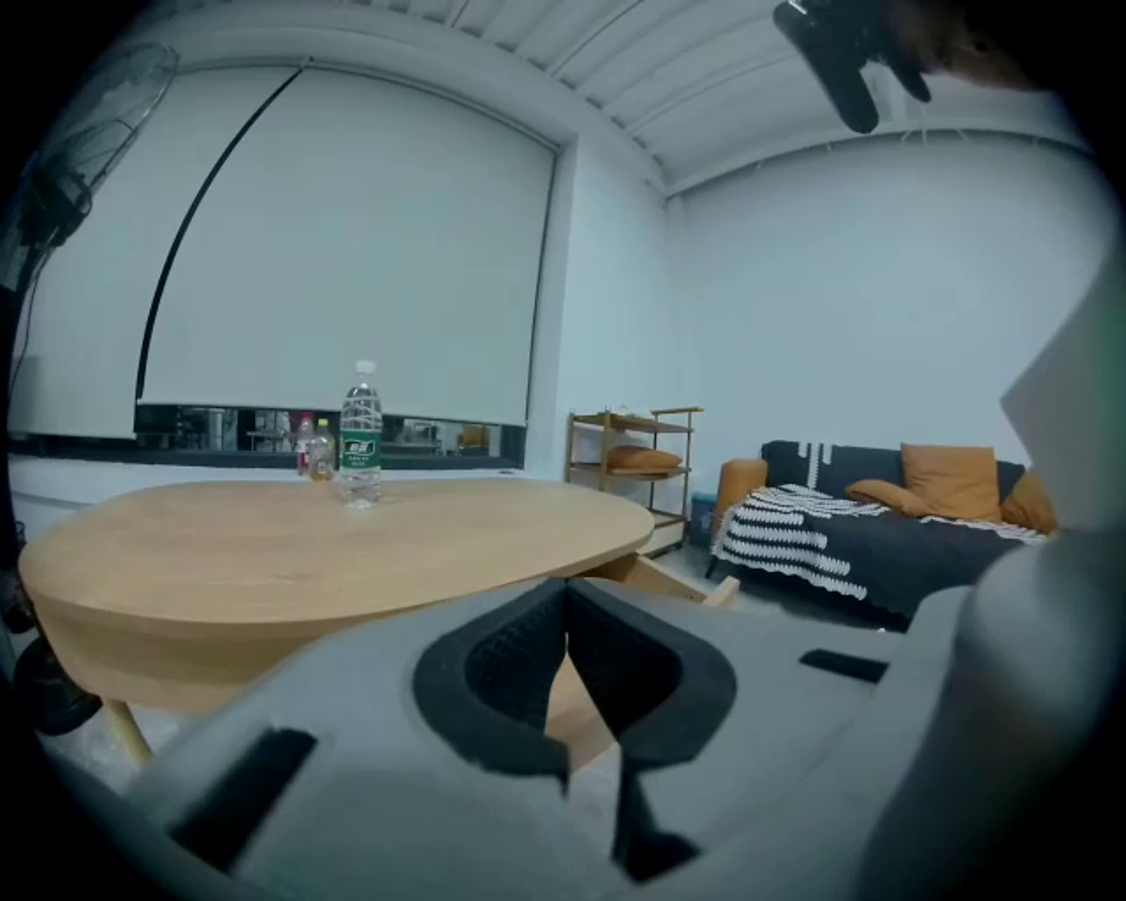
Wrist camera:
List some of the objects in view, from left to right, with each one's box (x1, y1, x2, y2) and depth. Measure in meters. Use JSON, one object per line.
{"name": "clear plastic water bottle", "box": [340, 361, 382, 507], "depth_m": 0.347}
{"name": "wooden shelf rack", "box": [565, 407, 704, 530], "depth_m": 1.733}
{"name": "orange cushion", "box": [607, 445, 681, 470], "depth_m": 1.300}

